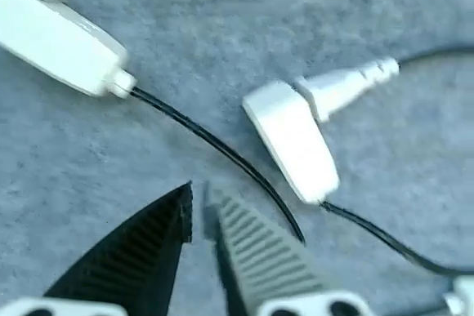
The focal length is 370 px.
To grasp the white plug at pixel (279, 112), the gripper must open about 2.1 cm.
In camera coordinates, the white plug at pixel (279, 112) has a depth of 14.5 cm.
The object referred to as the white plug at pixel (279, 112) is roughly 5.4 cm long.
